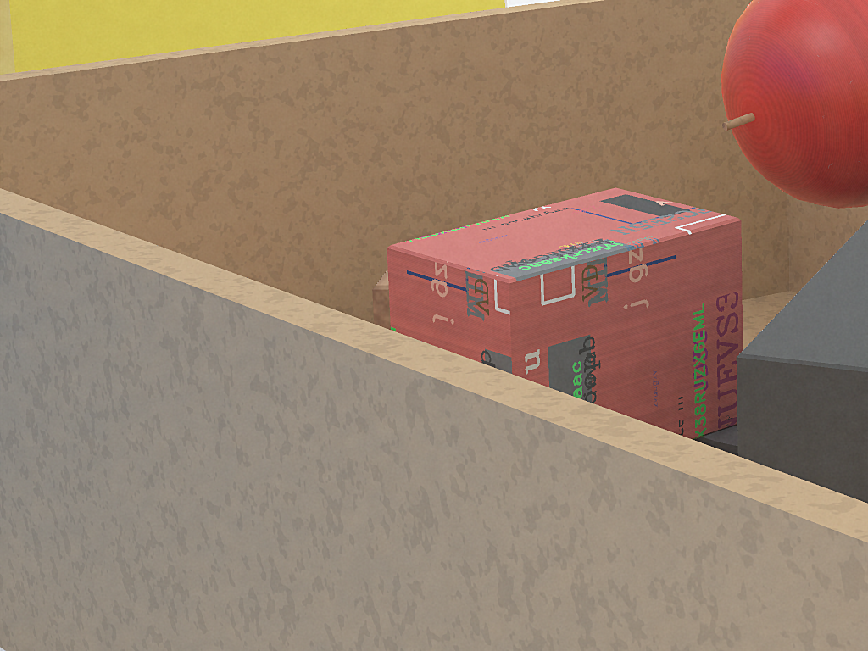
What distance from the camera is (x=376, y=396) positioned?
587 millimetres

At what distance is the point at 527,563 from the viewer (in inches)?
21.56

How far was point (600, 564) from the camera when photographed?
52.6cm

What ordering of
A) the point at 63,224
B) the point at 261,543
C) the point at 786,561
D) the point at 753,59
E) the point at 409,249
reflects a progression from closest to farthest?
the point at 786,561 < the point at 261,543 < the point at 63,224 < the point at 409,249 < the point at 753,59

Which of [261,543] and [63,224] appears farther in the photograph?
[63,224]

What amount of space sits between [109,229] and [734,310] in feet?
0.693

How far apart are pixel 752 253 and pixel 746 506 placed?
630 mm

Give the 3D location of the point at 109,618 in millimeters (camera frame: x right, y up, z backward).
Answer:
(-78, -70, -723)

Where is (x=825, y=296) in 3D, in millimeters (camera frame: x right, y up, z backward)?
(101, 8, -777)

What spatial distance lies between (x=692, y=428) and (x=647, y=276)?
0.165 feet

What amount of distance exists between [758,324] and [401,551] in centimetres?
50.2

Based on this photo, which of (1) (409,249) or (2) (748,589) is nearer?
(2) (748,589)

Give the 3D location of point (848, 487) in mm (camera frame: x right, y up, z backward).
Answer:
(102, -40, -742)

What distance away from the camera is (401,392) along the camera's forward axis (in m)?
0.578

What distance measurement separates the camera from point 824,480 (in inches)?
29.29

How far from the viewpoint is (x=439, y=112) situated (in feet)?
3.375

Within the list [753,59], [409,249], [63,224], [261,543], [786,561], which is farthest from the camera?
[753,59]

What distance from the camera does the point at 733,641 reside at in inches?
19.46

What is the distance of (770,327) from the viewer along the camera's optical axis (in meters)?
0.758

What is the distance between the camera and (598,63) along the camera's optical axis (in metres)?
1.059

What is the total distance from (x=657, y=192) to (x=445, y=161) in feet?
0.297

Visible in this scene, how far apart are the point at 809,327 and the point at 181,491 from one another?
0.575 feet

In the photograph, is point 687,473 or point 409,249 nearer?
point 687,473
